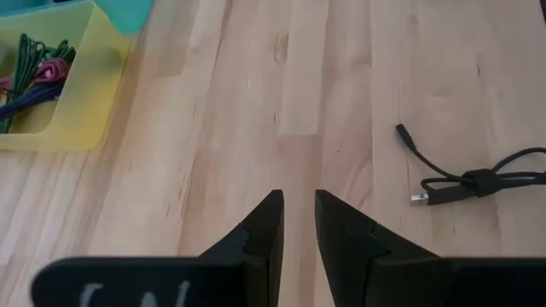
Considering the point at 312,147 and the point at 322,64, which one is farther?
the point at 322,64

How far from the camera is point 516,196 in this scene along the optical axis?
213 millimetres

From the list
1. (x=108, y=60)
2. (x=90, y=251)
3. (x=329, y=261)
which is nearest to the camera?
(x=329, y=261)

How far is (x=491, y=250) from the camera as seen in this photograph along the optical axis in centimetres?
20.7

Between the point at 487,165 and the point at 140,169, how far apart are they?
0.35 meters

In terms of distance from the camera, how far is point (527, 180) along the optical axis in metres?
0.20

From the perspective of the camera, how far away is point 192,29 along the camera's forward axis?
37.5cm

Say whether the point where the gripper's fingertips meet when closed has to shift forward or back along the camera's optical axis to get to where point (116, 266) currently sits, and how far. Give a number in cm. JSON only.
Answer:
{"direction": "back", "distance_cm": 7.5}

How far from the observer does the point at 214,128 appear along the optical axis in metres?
0.31

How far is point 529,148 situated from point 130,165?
393 millimetres

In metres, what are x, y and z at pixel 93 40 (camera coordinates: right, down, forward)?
(-0.223, -0.142, 0.335)

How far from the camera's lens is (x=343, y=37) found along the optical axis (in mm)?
304

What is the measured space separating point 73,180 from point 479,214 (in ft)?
1.43

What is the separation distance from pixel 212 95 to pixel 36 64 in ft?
0.87

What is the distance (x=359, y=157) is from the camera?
0.840 ft

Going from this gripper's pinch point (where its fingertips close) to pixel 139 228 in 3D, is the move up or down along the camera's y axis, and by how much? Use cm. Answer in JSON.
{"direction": "down", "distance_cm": 5.9}

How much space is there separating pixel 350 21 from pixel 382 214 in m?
0.21

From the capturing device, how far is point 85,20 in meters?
0.37

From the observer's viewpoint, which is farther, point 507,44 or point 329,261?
point 507,44

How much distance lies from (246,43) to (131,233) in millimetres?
256

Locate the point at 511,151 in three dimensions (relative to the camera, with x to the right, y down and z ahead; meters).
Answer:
(0.193, -0.004, 0.224)

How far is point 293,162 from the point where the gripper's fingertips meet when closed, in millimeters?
164

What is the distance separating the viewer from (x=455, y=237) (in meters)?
0.21

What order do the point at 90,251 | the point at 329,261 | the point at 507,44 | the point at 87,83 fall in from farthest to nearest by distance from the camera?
the point at 87,83, the point at 90,251, the point at 507,44, the point at 329,261

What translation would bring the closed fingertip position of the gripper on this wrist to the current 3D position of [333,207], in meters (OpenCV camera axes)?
(0.009, -0.003, -0.021)

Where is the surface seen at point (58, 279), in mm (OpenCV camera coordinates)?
(-28, 16, 36)
